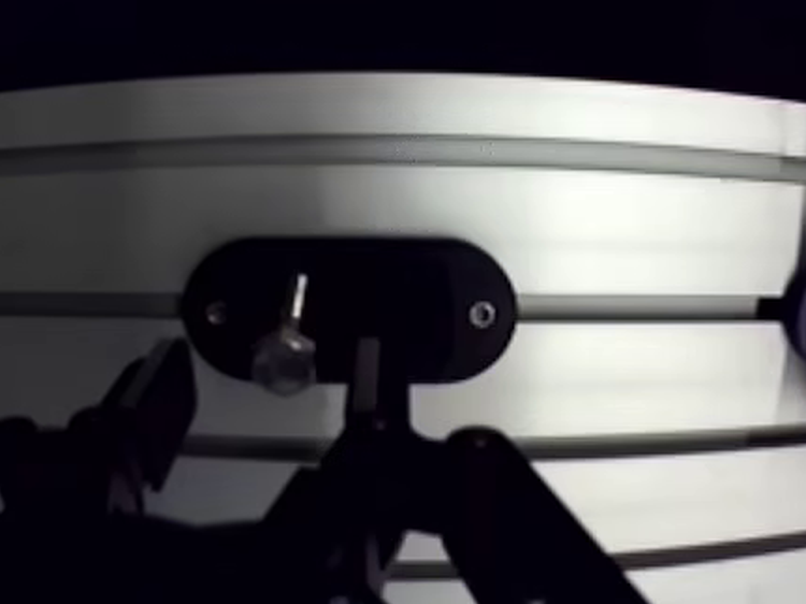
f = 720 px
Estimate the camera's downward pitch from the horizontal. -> 78 deg.
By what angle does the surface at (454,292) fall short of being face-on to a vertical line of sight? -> 14 deg.
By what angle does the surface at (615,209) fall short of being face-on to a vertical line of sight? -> 0 deg.
